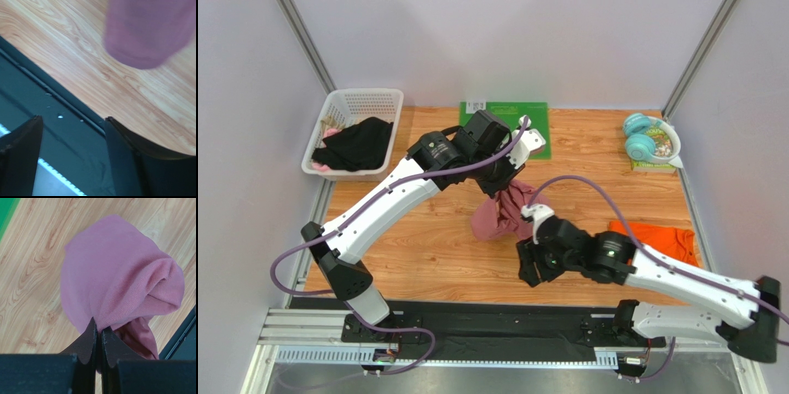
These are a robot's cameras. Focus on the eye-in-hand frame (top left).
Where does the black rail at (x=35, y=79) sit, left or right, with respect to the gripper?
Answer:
left
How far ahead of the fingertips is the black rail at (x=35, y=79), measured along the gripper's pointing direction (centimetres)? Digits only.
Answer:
14.5
